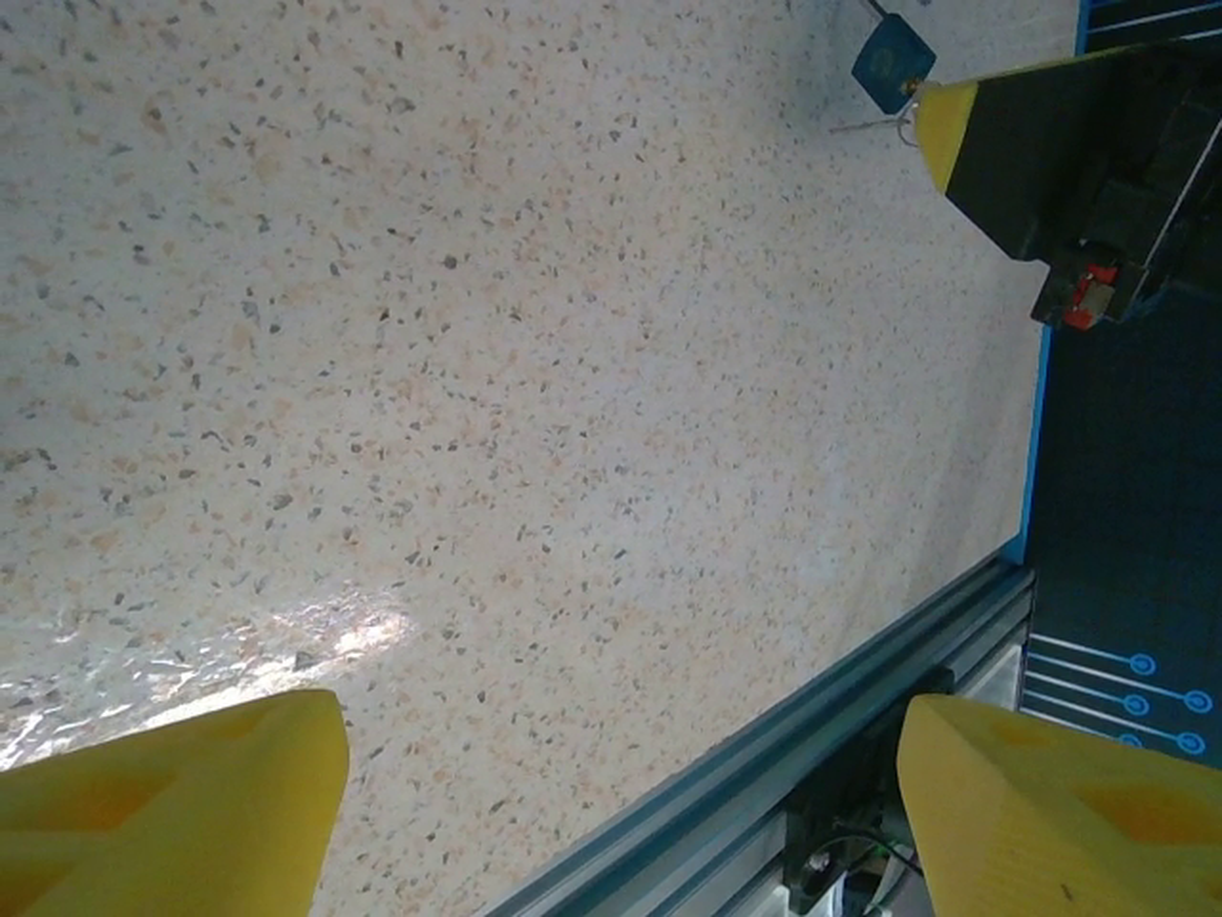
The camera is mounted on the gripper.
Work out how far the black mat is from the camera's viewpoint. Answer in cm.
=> ~60.6 cm
